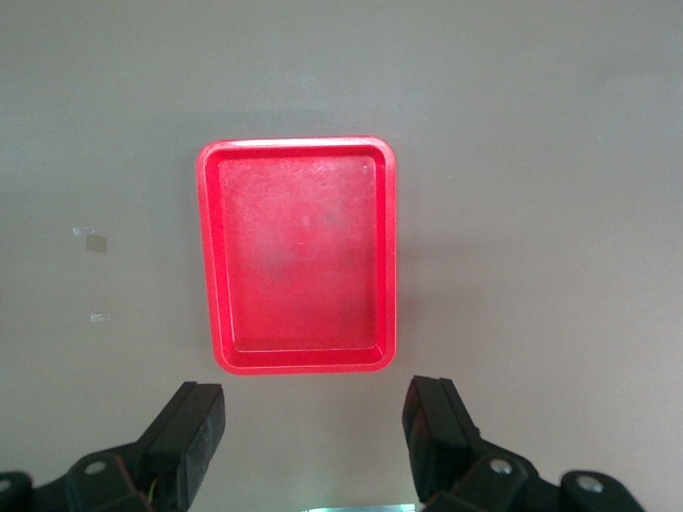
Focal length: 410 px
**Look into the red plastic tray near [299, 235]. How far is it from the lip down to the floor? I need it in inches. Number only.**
1.1

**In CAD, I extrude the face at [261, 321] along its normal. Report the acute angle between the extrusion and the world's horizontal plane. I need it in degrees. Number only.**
90

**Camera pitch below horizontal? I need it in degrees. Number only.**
78

